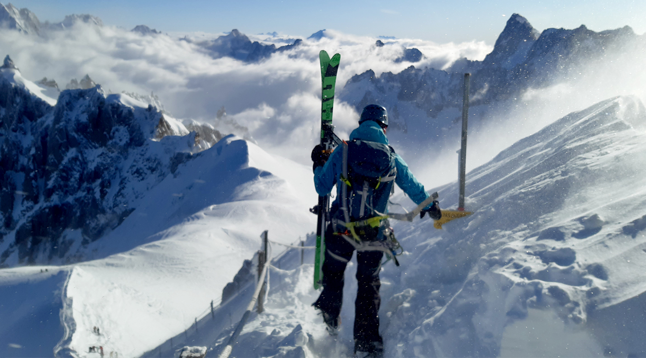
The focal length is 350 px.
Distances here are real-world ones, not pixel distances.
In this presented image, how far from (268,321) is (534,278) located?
177 inches

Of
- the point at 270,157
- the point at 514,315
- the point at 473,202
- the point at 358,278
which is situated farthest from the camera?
the point at 270,157

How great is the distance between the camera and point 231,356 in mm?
5621

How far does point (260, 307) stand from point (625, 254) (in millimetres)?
6001

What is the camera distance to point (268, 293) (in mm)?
8164

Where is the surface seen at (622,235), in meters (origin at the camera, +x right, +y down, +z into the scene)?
(3.66, 0.70, 4.34)

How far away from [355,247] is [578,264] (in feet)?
8.83

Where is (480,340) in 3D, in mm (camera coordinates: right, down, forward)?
(1866, 1904, 4188)

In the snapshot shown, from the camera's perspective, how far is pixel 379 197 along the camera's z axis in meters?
4.72

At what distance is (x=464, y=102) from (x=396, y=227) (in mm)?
5731

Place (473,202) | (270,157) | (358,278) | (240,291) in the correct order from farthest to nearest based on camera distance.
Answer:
(270,157) → (240,291) → (473,202) → (358,278)

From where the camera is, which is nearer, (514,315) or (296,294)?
(514,315)

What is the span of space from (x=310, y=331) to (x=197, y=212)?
49.0 metres

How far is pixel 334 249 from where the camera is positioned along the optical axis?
4.96m

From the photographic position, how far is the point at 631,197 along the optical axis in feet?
16.2

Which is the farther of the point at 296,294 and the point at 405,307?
the point at 296,294

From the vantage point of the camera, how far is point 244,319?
4465mm

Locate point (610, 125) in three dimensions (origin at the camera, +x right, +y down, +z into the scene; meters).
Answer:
(6.00, -1.12, 7.38)

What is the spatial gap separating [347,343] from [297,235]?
120ft

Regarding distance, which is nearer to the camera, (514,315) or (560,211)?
(514,315)

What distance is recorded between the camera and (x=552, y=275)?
4.32 m

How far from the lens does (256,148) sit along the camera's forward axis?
6769 centimetres

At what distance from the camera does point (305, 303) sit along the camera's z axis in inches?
292
